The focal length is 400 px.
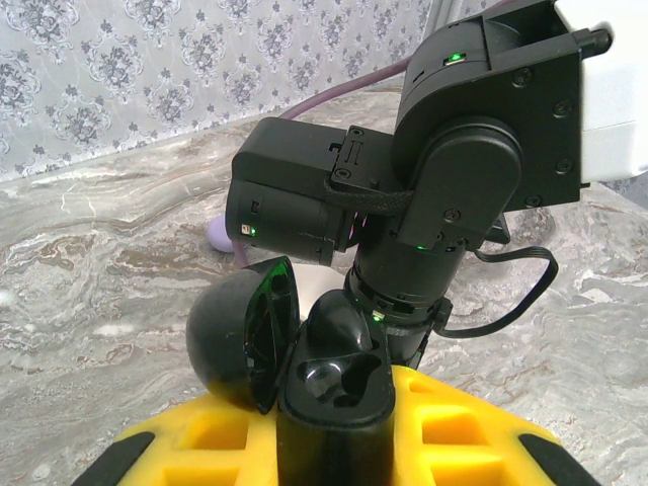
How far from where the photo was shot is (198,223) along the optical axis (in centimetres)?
45.7

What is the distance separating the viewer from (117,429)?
0.298m

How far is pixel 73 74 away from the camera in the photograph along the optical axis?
0.465m

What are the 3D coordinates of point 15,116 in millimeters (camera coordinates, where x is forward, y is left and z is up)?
(455, 363, 147)

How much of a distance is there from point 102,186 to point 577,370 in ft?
1.831

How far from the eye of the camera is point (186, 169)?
0.521 m

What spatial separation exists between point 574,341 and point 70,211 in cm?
56.2

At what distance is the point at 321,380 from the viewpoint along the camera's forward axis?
74 millimetres

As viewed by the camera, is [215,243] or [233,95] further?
[233,95]

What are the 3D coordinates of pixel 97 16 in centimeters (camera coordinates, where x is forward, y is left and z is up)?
(44.6, 26.3, 25.8)

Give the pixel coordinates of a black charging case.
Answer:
(336, 389)

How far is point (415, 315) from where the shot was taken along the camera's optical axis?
0.731ft

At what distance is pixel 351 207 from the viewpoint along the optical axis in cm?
18.1

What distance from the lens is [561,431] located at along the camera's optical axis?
0.334m

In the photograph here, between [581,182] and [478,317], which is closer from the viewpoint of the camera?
[581,182]

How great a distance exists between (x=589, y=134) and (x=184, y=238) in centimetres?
39.4

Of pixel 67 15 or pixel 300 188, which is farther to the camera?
pixel 67 15

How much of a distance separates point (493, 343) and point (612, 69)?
0.315 metres
